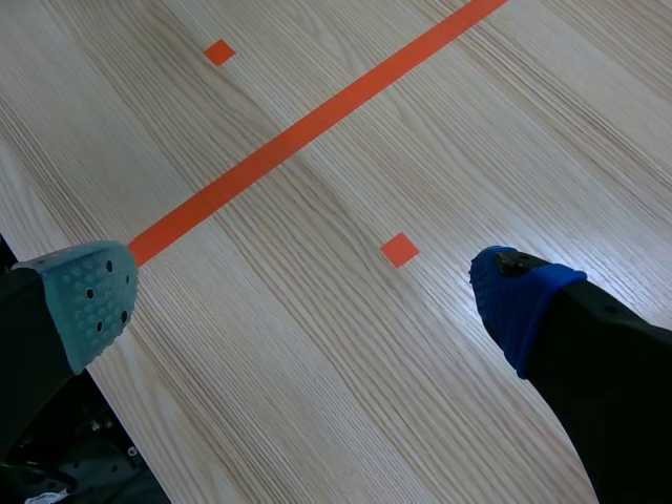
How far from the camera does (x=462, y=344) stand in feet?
0.877

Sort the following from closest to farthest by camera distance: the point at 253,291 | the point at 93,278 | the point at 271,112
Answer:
1. the point at 93,278
2. the point at 253,291
3. the point at 271,112

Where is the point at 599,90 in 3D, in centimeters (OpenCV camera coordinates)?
(20.4, -12.7, 32.2)

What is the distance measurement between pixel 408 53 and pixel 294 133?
11.8 cm

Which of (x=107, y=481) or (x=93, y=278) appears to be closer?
(x=93, y=278)

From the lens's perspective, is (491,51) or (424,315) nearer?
(424,315)

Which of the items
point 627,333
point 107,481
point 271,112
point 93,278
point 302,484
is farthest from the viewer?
point 107,481

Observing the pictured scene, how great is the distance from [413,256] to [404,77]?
0.486 feet

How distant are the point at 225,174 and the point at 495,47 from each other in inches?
9.48

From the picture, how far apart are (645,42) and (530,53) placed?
0.319ft

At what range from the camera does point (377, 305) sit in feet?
0.901

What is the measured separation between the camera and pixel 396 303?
275 millimetres

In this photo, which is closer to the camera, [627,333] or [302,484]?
[627,333]

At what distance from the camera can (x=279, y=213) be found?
0.293m

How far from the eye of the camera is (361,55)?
1.087 feet

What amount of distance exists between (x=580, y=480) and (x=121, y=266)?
28.0cm

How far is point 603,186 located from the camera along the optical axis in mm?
299

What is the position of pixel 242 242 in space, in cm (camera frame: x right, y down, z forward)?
(-7.0, -0.5, 28.7)

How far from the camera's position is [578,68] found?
32.8cm

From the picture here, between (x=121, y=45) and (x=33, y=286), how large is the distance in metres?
0.334

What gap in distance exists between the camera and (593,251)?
0.935 feet

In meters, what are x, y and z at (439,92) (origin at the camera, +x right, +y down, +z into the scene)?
(0.076, -0.123, 0.321)

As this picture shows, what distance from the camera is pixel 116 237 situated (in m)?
0.287
